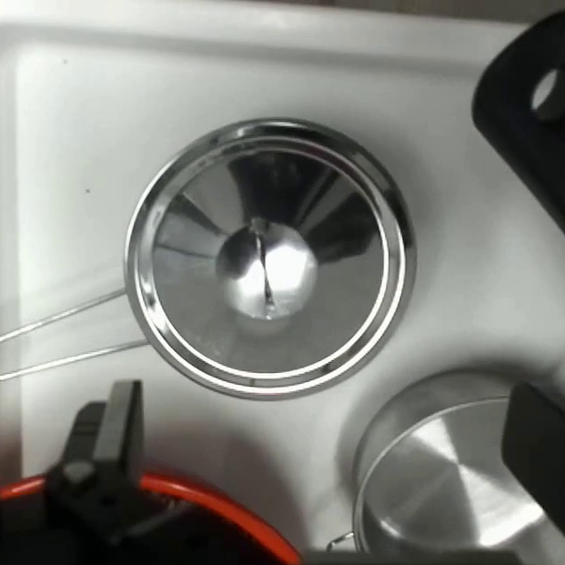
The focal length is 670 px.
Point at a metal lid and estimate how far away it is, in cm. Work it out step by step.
Location: (269, 242)
Edges: (126, 258), (411, 258)
Apparent size = 411 − 126 = 285 px
True size ≈ 9.8 cm
Depth = focal length × true size ÷ apparent size = 670 × 9.8 ÷ 285 = 23.0 cm
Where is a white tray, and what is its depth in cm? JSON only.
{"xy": [75, 87], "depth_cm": 24.1}
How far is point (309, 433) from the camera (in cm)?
28.1
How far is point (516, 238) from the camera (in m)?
0.25
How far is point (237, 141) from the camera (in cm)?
22.0
